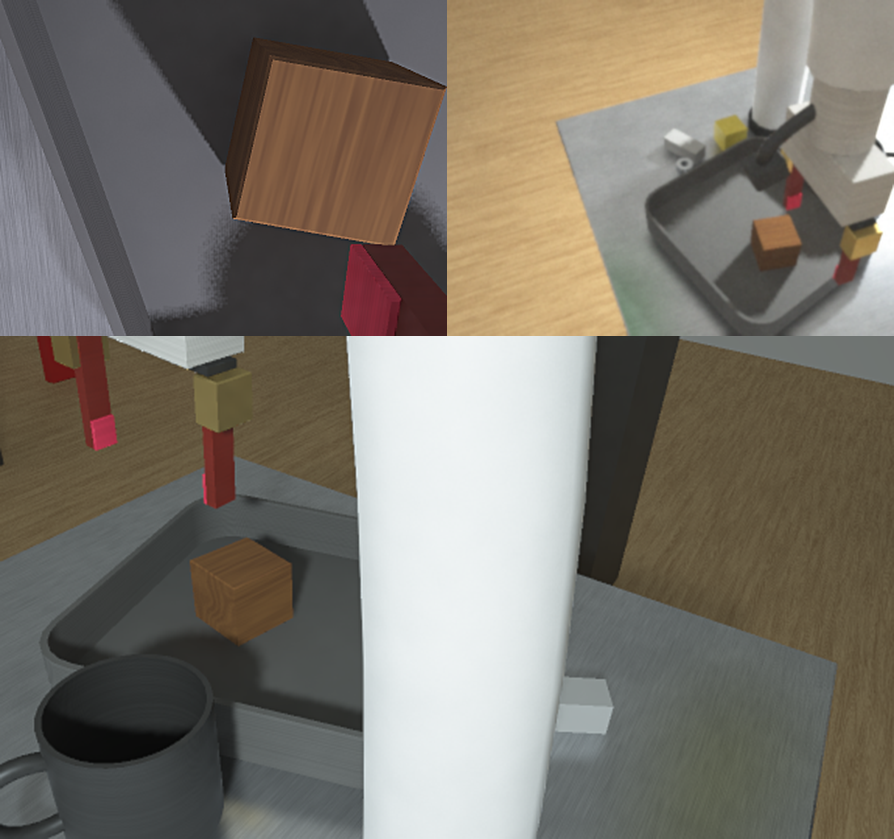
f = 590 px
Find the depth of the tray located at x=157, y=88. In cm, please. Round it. 22 cm
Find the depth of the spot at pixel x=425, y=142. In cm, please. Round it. 18 cm
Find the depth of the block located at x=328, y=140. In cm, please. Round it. 17 cm
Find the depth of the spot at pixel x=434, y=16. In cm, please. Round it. 21 cm
